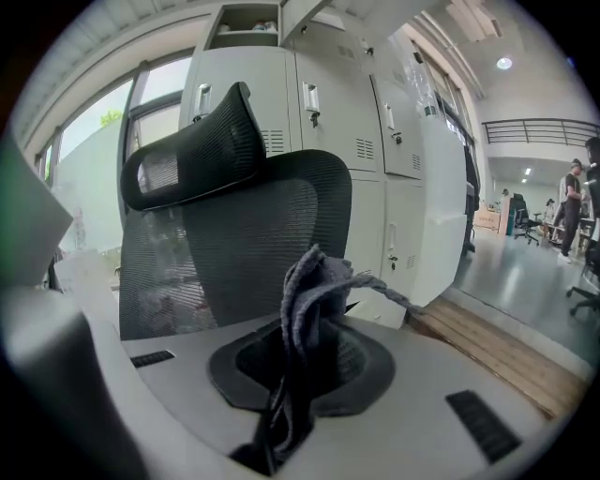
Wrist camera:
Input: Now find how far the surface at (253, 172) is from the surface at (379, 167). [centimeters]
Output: roughly 44.1 cm
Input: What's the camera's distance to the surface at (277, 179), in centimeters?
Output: roughly 17.3 cm
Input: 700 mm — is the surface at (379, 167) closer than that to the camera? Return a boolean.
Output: true
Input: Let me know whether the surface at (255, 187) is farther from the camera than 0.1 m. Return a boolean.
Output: true
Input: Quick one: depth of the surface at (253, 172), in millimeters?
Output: roughly 165 mm
